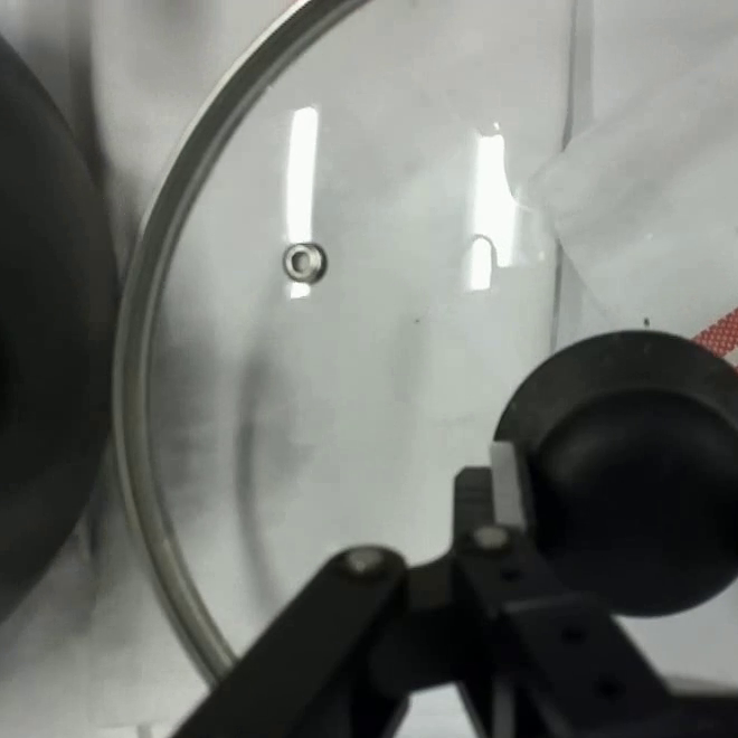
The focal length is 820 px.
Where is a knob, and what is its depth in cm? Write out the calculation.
Position in the image: (640, 470)
Opposite edges: (596, 337), (701, 603)
Span in pixels = sqrt((701 - 596)^2 + (603 - 337)^2) = 286 px
Physical span: about 5.8 cm
Distance from the camera = focal length * physical span / span in pixels = 820 * 5.8 / 286 = 16.6 cm
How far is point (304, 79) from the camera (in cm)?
25.8
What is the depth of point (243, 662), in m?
0.099
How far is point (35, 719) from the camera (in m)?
0.279
